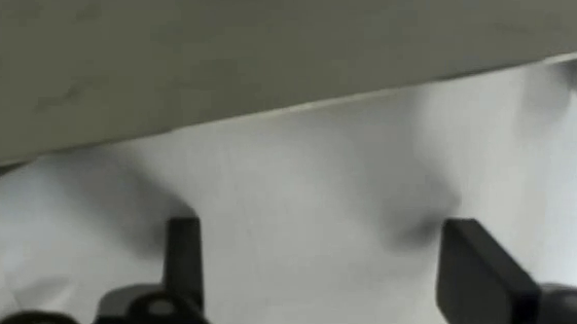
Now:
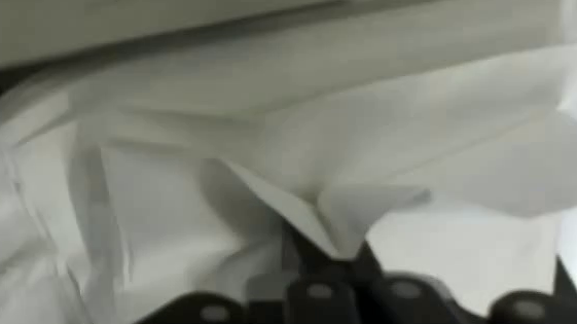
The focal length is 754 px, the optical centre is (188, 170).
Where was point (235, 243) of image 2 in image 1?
out of view
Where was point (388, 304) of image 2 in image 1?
on the gripper
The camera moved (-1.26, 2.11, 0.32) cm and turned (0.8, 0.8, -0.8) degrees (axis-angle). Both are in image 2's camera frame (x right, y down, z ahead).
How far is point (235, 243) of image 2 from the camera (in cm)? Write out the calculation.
Same point in image 1: out of view, so can't triangulate
Depth ≈ 16.4 cm
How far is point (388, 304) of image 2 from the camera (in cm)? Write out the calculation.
Same point in image 1: it moves with the camera, so can't triangulate
Depth ≈ 12.7 cm
